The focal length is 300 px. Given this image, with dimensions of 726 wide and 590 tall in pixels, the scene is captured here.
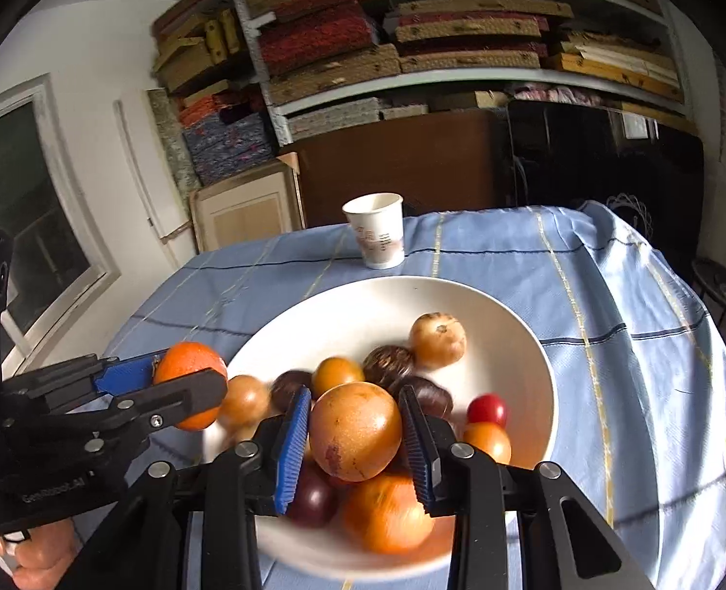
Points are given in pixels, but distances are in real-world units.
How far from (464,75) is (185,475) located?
1243 millimetres

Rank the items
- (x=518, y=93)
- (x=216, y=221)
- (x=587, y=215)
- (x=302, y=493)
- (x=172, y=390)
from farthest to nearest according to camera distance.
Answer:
(x=216, y=221) → (x=518, y=93) → (x=587, y=215) → (x=302, y=493) → (x=172, y=390)

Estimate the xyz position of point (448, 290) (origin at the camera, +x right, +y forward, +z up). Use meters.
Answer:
(0.079, 0.267, 0.005)

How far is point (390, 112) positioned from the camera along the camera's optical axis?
40.89 inches

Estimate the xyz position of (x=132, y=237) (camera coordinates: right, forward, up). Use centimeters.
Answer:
(-109.2, 110.1, 29.9)

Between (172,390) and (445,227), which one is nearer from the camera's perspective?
(172,390)

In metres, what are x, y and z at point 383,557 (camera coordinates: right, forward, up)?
(0.011, 0.106, -0.129)

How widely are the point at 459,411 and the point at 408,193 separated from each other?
1.077 m

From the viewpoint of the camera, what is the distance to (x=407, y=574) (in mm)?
91

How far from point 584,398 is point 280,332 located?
0.274 metres

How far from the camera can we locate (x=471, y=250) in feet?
1.243

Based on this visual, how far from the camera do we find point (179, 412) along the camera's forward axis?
3.72 inches

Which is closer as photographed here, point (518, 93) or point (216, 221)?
point (518, 93)

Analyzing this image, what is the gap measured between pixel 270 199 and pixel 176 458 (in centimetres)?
120.2

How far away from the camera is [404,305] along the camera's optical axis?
287 mm

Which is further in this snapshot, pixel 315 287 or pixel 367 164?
pixel 367 164

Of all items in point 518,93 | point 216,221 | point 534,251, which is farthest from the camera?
point 216,221

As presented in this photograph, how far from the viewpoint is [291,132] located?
1.162 m

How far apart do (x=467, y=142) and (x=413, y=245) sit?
81.6 centimetres

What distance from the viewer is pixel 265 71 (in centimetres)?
96.3

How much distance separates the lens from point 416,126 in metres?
0.995

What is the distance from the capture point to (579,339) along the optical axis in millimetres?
219

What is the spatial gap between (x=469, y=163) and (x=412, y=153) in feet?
0.727
